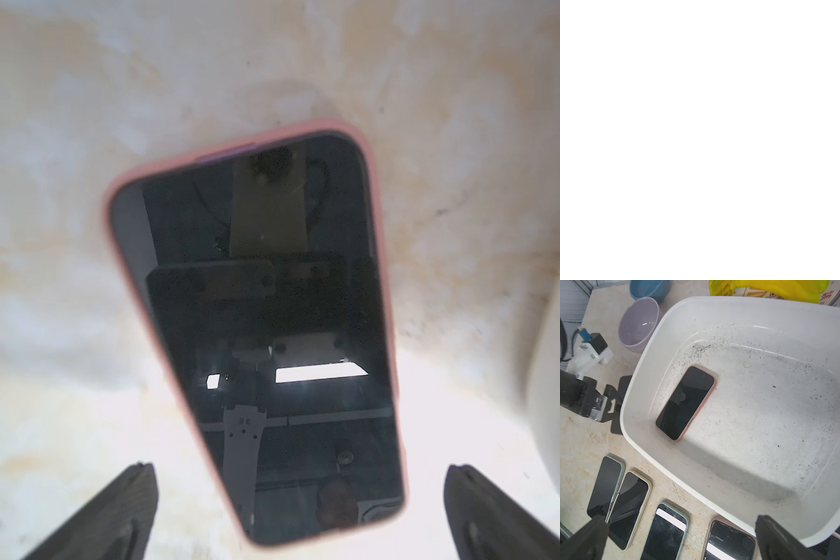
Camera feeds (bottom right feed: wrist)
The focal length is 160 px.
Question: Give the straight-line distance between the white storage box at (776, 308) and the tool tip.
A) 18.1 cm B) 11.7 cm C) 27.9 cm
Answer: C

